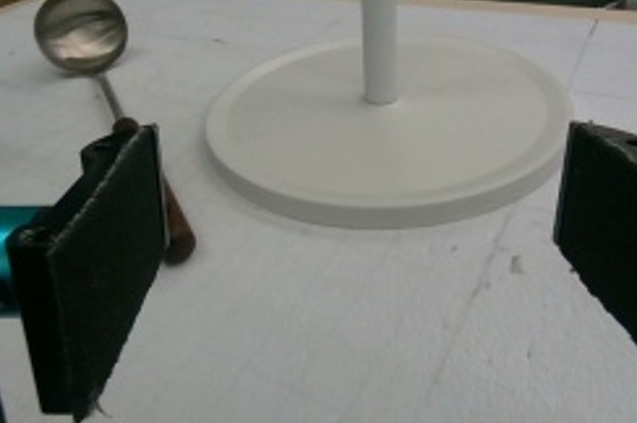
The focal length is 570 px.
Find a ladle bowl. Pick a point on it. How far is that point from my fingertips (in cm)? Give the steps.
Where the fingertips would meet: pixel (347, 170), depth ≈ 11.2 cm
Ladle bowl: pixel (79, 32), depth ≈ 44.3 cm
Forward = object depth - fingertip depth = 44.3 - 11.2 = 33.1 cm
Right of the fingertips ≈ -18.3 cm
Down from the fingertips ≈ -8.9 cm
Distance = √(forward² + right² + down²) = √(33.1² + (-18.3)² + (-8.9)²) = 38.9 cm
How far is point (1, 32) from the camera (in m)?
0.576
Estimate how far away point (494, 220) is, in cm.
24.9
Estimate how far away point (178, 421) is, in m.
0.180
